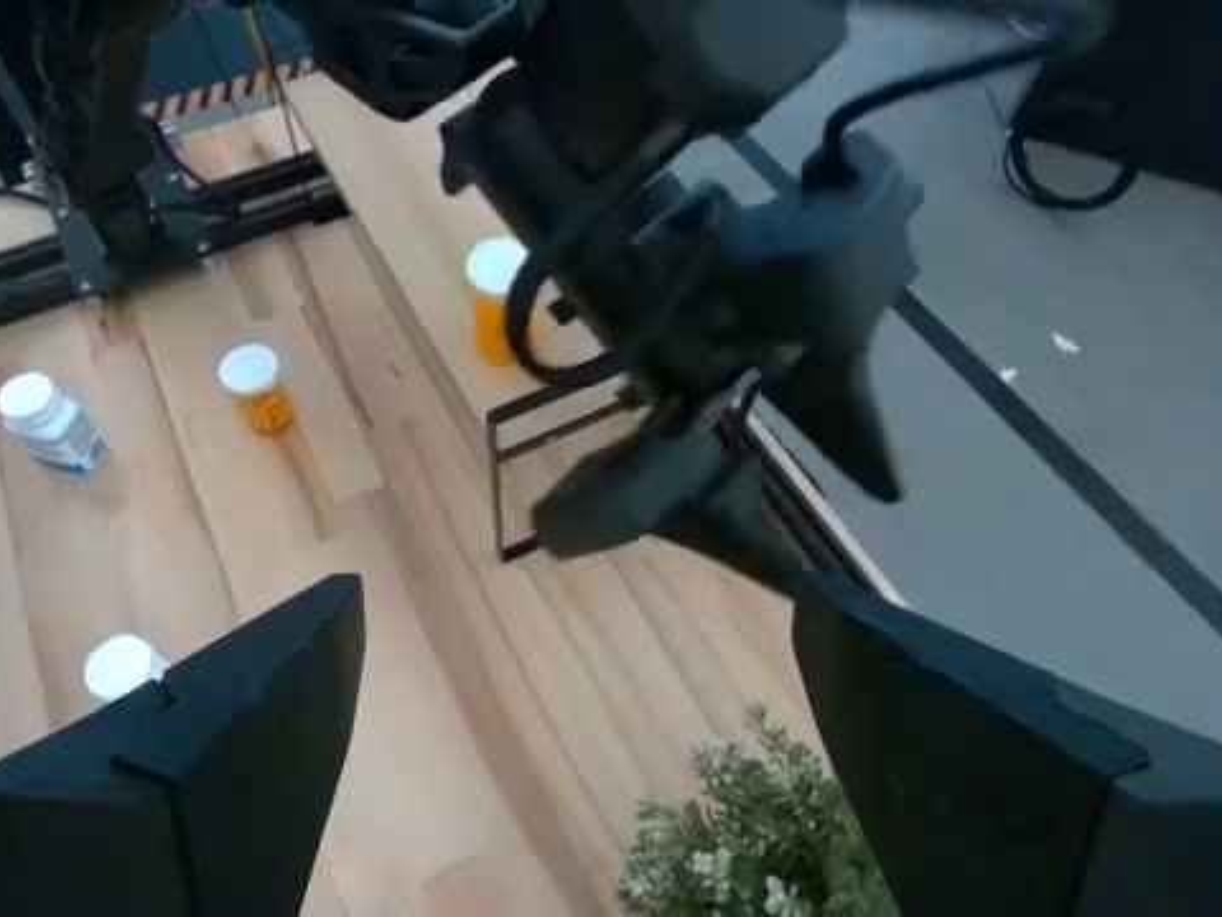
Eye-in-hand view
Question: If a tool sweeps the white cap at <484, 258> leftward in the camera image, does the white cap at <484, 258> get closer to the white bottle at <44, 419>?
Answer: Yes

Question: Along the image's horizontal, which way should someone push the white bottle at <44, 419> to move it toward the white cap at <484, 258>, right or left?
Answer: Right

